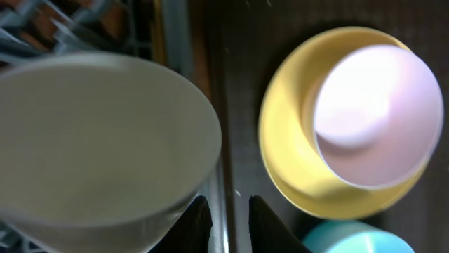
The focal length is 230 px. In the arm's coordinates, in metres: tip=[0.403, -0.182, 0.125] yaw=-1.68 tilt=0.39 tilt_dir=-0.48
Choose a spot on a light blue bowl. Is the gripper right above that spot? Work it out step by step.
Light blue bowl: at (337, 236)
Going straight down, the gripper lands at: (205, 150)
Gap right in the picture ≈ 0.122 m
Gap up in the picture ≈ -0.078 m
Picture right, in the arm's axes = (cos(yaw), sin(yaw)) = (cos(-1.68), sin(-1.68)) = (-0.109, -0.994)
Picture up, in the arm's axes = (-sin(yaw), cos(yaw)) = (0.994, -0.109)
Move = gap right * picture right + gap up * picture up = 0.122 * (-0.109, -0.994) + (-0.078) * (0.994, -0.109) = (-0.091, -0.113) m
Goal = tip + move = (0.403, -0.182) + (-0.091, -0.113) = (0.312, -0.295) m
Length of the move = sqrt((-0.091)^2 + (-0.113)^2) = 0.145 m
Lined up (within 0.02 m)? 0.145 >= 0.02, so no
